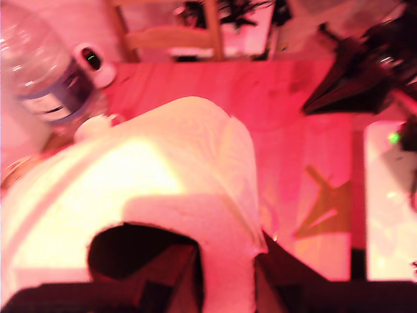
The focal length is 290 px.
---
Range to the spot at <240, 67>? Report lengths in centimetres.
~76.3 cm

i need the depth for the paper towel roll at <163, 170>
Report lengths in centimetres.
~9.2 cm

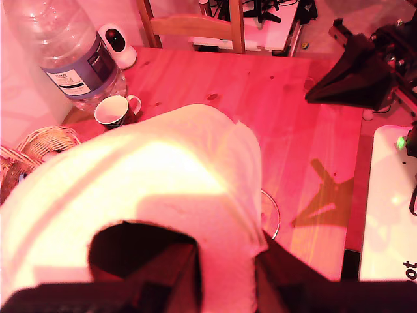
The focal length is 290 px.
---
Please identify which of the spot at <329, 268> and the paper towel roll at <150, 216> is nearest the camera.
The paper towel roll at <150, 216>

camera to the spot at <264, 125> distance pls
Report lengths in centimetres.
~66.9 cm

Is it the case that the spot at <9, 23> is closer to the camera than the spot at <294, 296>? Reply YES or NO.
NO

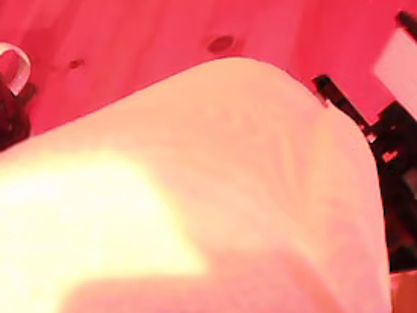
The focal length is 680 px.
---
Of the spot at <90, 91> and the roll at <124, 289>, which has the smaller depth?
The roll at <124, 289>

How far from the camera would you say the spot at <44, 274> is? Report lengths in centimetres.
~9.1 cm

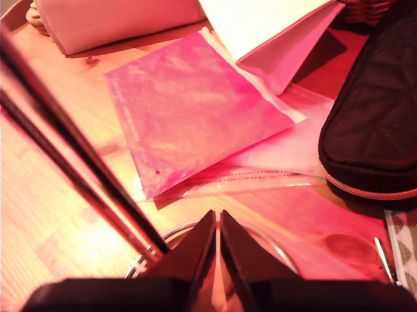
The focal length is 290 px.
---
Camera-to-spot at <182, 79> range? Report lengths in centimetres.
~38.0 cm

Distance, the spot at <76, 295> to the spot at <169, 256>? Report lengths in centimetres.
~3.8 cm

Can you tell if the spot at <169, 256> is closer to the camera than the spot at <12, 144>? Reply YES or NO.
YES

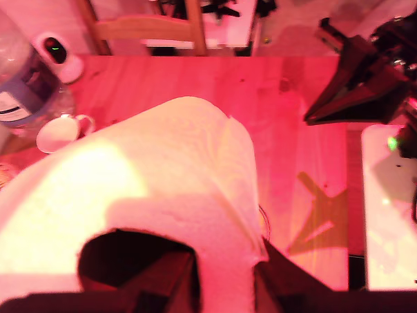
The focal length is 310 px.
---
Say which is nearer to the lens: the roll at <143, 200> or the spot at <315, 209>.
The roll at <143, 200>

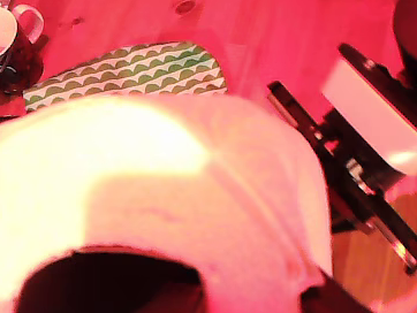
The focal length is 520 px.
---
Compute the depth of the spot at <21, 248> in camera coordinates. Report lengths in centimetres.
~8.9 cm

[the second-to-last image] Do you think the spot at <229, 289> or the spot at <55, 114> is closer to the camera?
The spot at <229, 289>

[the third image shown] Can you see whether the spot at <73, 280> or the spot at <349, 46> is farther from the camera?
The spot at <349, 46>

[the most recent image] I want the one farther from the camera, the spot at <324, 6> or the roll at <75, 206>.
The spot at <324, 6>

